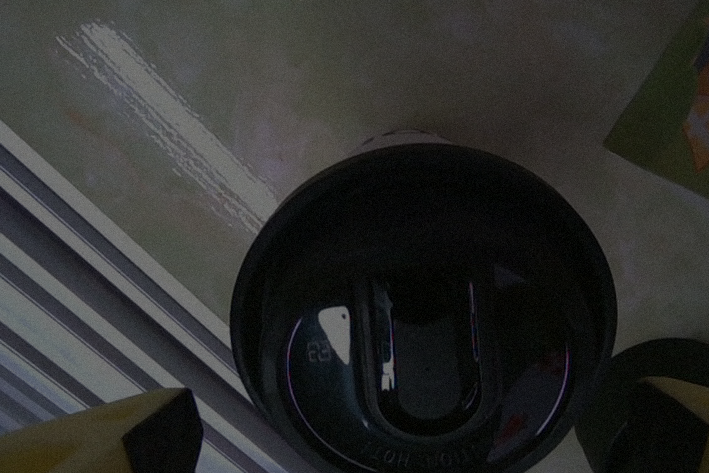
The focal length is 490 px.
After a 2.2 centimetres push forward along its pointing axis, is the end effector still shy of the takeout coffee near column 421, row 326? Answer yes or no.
no
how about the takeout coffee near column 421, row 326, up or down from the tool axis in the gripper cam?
Pointing the TCP at the takeout coffee near column 421, row 326 means moving it in the image up.
